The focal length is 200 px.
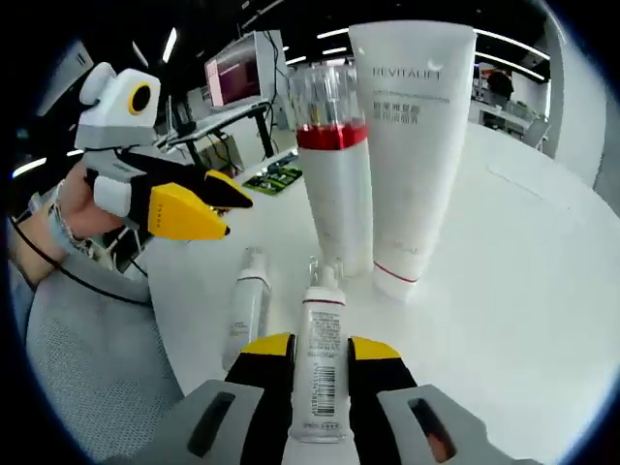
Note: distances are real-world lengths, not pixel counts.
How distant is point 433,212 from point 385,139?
4.6 centimetres

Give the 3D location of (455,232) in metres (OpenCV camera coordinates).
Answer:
(0.156, -0.011, 0.204)

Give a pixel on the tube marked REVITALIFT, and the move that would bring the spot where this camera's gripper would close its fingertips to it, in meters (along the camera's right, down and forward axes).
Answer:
(413, 145), offset (0.030, -0.100, -0.048)

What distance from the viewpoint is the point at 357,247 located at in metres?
0.163

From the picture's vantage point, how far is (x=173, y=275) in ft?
0.745

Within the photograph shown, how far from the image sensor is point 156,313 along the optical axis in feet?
0.608

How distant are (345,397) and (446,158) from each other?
0.123 m

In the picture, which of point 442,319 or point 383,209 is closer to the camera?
point 383,209

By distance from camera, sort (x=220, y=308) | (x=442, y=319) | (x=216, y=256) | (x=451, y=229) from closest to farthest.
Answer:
(x=442, y=319) < (x=220, y=308) < (x=451, y=229) < (x=216, y=256)

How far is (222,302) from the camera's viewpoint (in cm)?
18.7

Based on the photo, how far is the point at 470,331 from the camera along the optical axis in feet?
0.413

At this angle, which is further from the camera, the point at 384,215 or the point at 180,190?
the point at 384,215

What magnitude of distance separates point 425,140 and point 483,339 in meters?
0.160

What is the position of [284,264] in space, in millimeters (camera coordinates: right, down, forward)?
(-40, 23, 210)

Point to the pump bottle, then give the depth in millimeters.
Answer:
[335, 174], 116 millimeters

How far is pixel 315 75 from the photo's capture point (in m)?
0.082

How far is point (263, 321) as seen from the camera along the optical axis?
155 mm

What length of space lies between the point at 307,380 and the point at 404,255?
9.5cm

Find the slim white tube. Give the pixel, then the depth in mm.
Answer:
(320,363), 89 mm

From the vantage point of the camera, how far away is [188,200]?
3.59 inches

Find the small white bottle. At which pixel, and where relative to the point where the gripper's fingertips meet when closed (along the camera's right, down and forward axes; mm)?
(247, 308), offset (-71, -3, 21)
